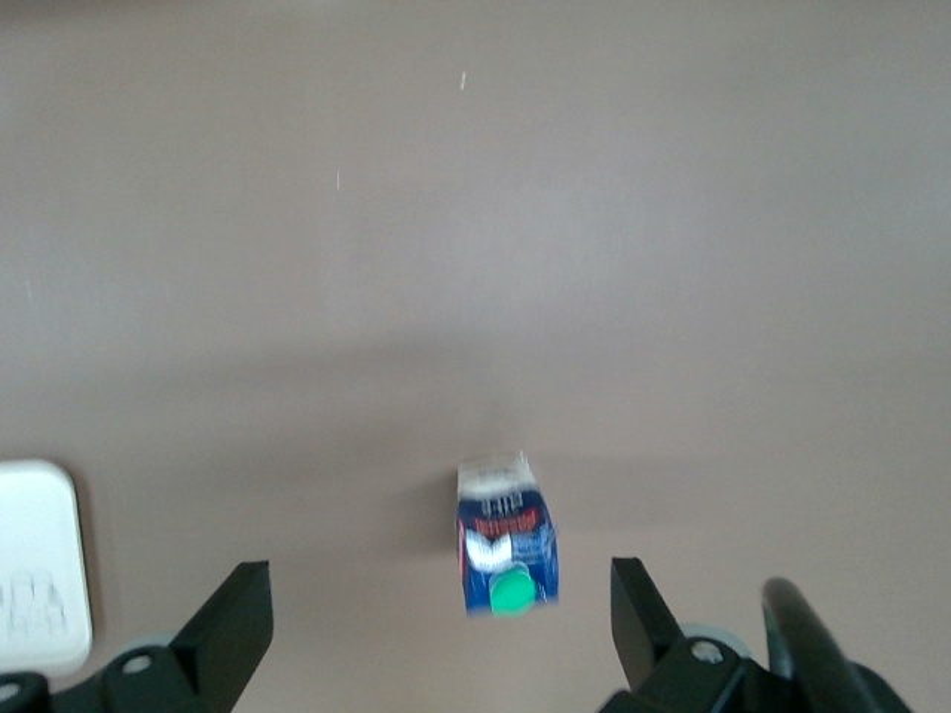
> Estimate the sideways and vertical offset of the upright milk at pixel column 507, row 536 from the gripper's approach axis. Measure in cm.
Right by 3.4 centimeters and down by 10.1 centimeters.
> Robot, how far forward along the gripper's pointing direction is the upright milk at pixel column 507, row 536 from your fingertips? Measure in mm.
249 millimeters.
